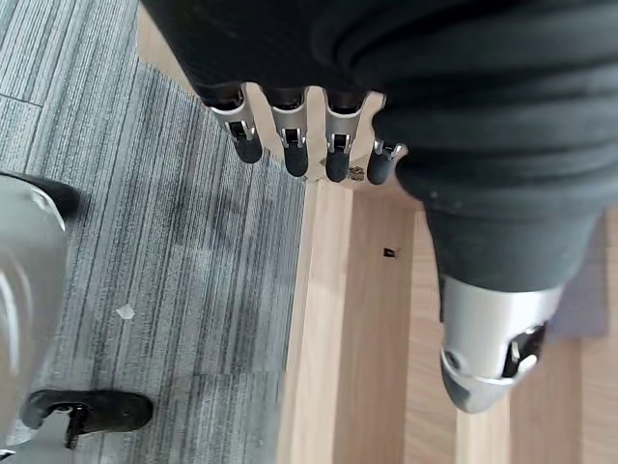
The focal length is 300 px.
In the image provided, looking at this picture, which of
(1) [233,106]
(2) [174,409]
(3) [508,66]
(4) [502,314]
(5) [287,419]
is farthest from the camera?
(5) [287,419]

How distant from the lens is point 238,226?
2.214ft

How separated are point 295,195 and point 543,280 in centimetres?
71.5

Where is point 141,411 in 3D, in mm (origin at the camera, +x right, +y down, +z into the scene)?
(-312, 292, 547)

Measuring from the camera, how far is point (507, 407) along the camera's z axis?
39.2 centimetres

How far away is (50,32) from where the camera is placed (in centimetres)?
52.1

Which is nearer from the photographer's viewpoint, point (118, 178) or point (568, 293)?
point (568, 293)

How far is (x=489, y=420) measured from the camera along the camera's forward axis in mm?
368

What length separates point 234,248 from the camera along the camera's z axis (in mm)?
666

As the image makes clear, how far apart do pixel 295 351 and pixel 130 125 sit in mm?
564

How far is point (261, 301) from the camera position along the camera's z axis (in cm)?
69.3

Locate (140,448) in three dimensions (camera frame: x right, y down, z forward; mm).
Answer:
(-319, 365, 556)

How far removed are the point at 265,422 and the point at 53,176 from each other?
2.078ft

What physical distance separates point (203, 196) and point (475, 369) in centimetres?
64.0

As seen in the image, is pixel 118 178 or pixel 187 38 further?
pixel 118 178

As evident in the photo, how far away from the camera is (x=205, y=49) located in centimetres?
7.3

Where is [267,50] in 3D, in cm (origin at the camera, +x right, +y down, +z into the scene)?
(-1.1, -4.5, 6.9)

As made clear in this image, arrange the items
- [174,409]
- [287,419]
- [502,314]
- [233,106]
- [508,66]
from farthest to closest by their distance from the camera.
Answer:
1. [287,419]
2. [174,409]
3. [233,106]
4. [502,314]
5. [508,66]

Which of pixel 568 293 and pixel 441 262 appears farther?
pixel 568 293

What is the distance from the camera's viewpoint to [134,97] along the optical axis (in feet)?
1.910

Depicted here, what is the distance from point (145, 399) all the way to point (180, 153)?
476 millimetres

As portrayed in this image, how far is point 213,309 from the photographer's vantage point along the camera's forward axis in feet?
2.089
